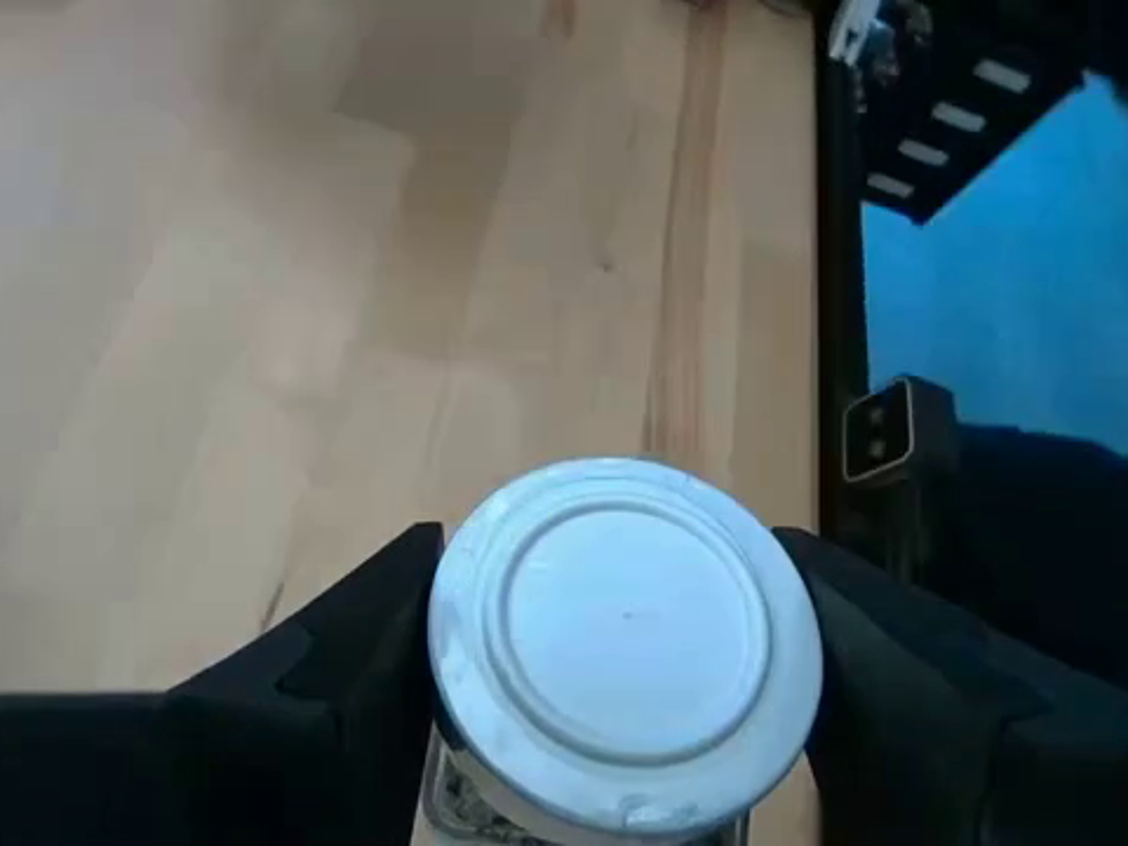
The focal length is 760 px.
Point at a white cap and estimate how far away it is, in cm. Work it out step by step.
Pixel: (621, 623)
Edges: (428, 624), (820, 668)
Span in pixels = sqrt((820 - 428)^2 + (668 - 624)^2) = 394 px
Real span ≈ 4.2 cm
Distance from the camera = focal length * real span / span in pixels = 760 * 4.2 / 394 = 8.1 cm
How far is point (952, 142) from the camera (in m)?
0.650
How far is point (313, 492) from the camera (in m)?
0.310
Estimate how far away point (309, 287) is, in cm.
34.8
